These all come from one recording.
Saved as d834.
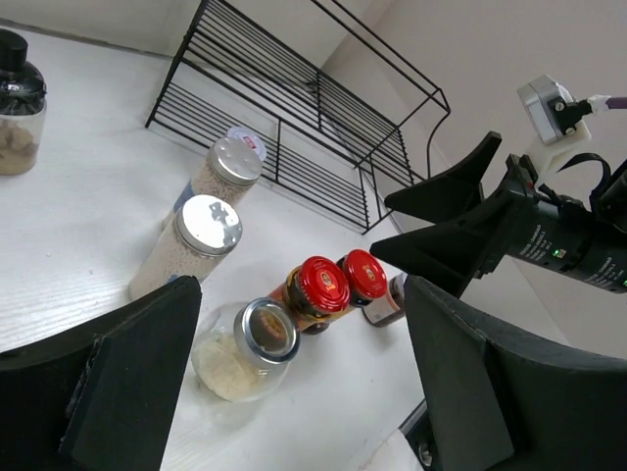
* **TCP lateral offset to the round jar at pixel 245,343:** Left 5.8 cm.
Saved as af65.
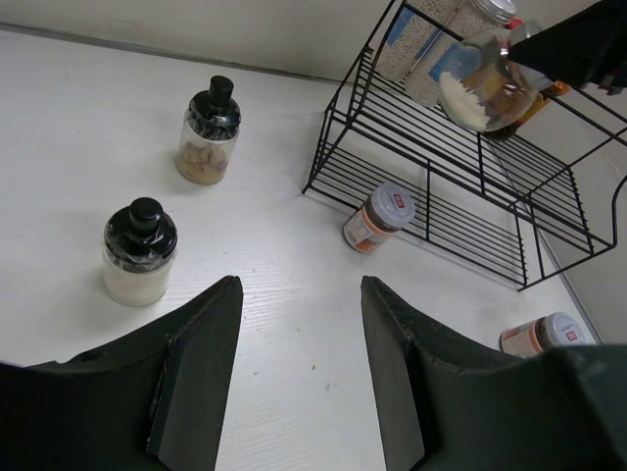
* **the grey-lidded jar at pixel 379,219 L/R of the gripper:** Right.
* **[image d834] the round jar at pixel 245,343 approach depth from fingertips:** 6.5 cm.
